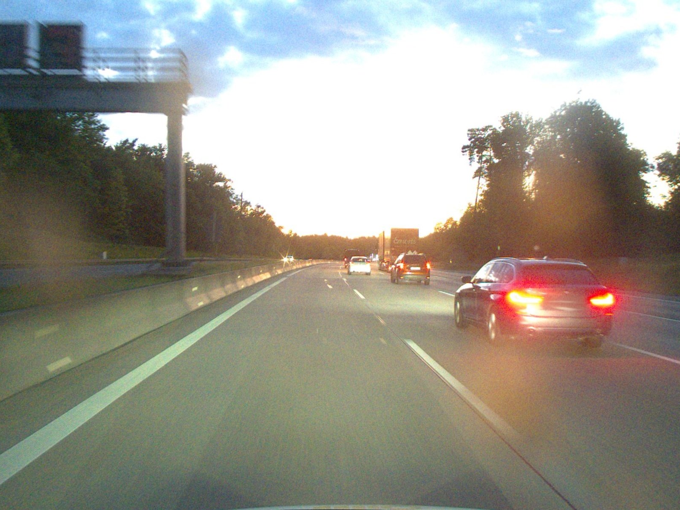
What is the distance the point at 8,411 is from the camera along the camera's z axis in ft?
20.3

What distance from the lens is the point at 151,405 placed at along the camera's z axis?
6.52m

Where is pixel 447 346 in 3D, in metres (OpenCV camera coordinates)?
(1.74, 1.40, 11.11)

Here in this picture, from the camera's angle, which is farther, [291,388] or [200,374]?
[200,374]

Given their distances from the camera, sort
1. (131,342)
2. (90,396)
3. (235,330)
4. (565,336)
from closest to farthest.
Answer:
1. (90,396)
2. (565,336)
3. (131,342)
4. (235,330)

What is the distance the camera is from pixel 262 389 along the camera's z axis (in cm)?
739

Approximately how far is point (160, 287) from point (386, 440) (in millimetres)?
10307

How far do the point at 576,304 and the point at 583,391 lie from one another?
2.36 metres

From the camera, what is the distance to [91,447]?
508cm

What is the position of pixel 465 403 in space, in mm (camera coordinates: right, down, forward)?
(1250, 1409, 6853)

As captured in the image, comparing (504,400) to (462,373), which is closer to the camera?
(504,400)

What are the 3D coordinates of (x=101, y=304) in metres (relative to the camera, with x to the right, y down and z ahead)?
(-3.71, 0.74, 10.63)

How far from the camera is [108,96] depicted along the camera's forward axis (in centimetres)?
2281

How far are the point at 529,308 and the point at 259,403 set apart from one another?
499cm

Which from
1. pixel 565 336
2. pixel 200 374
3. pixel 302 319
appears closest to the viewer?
pixel 200 374

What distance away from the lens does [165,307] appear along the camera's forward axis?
14.8 m

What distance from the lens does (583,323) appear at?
376 inches

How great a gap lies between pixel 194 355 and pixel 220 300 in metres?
11.2

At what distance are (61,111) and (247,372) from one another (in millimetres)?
18205

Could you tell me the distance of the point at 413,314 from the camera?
16.9m

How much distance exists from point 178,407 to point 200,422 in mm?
659

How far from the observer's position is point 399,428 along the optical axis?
584cm

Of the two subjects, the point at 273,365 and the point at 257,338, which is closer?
the point at 273,365
